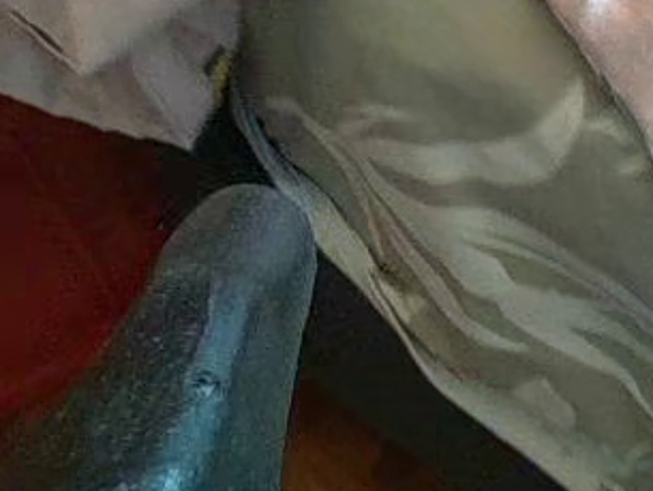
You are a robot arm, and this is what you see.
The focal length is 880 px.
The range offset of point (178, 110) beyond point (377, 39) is 2.1 in.
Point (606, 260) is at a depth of 12.0 in.
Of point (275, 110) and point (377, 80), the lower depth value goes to point (377, 80).
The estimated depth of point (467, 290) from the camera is 14.3 in.
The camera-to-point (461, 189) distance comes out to 12.8 in.
